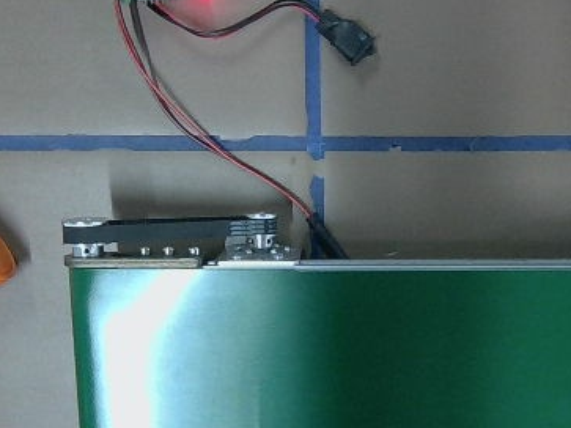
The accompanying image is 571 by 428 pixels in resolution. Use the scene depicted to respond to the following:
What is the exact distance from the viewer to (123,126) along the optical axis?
0.489 m

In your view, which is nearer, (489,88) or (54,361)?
(489,88)

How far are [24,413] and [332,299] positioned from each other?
0.248 metres

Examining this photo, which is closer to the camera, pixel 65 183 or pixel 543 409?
pixel 543 409

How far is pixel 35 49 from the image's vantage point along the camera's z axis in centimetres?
48.6

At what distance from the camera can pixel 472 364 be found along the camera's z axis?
42.1 cm

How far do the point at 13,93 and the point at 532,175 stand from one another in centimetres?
34.5

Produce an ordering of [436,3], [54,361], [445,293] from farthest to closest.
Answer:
[54,361]
[436,3]
[445,293]

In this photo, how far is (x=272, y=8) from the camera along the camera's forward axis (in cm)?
47.0

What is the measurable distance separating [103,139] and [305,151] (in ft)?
0.438

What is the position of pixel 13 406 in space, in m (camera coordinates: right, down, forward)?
(-0.190, 0.135, 0.516)

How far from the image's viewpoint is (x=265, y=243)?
451mm

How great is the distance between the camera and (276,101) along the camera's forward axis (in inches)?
18.99

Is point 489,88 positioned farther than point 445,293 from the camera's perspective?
Yes

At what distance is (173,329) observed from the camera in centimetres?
42.8

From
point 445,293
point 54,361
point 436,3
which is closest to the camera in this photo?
point 445,293

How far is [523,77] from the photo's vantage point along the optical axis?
473 millimetres

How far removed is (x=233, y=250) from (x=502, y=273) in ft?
0.524

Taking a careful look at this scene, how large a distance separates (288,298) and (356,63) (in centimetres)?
15.7

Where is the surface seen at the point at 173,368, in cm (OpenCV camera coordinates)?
(-6.6, 9.2, 43.1)

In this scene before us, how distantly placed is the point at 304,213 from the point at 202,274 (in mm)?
96

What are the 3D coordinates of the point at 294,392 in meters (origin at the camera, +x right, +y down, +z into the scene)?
(0.006, 0.106, 0.429)

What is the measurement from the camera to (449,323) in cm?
41.9
